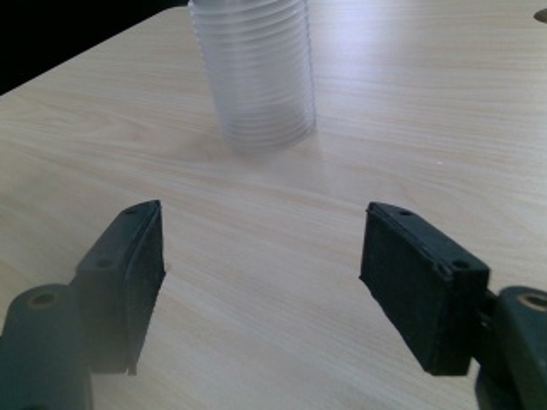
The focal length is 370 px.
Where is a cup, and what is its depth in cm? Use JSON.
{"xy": [252, 31], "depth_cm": 20.3}
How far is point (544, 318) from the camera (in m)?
0.060
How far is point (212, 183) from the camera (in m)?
0.238
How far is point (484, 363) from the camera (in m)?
0.068
